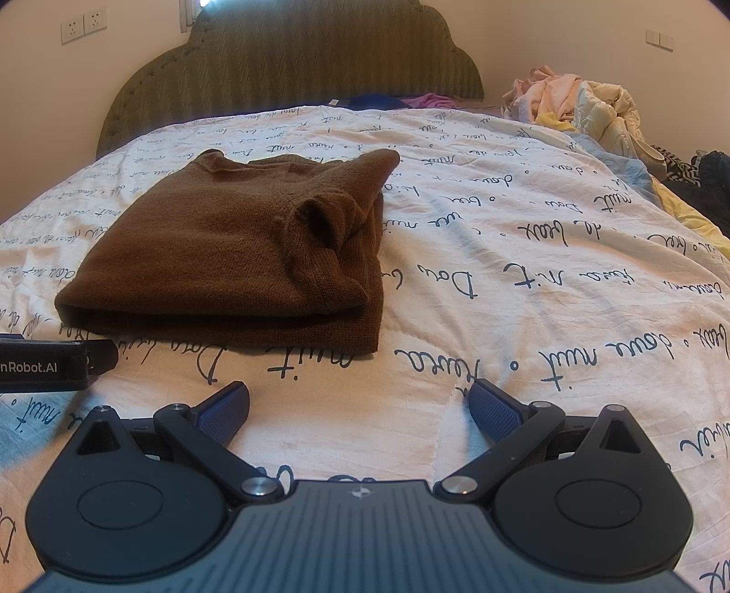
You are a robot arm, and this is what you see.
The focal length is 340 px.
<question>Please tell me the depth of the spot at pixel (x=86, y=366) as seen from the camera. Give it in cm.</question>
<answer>Close to 12.0 cm.</answer>
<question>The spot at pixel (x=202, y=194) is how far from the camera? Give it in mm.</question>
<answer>Around 229 mm.</answer>
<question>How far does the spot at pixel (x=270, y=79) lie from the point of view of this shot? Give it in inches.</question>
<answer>42.1 in.</answer>
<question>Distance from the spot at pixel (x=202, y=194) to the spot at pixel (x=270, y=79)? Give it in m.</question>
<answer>Around 1.177 m.</answer>
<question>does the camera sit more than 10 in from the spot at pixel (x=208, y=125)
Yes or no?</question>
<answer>yes</answer>
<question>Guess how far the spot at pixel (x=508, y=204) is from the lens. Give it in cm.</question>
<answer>Around 28.3 cm.</answer>
